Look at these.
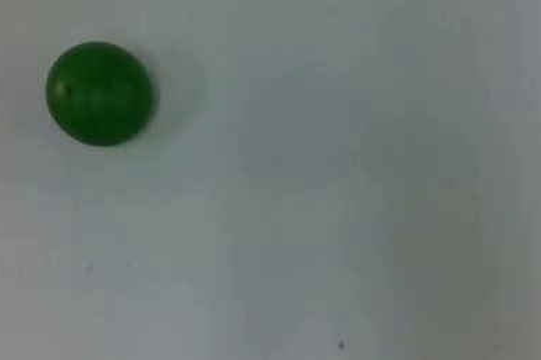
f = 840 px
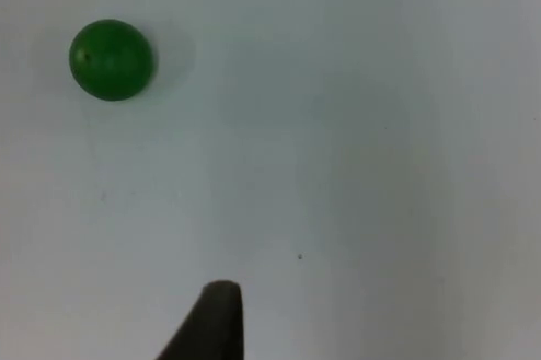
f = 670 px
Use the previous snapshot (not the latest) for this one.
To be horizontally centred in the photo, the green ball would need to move right.
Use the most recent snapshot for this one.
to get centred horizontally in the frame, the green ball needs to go right.
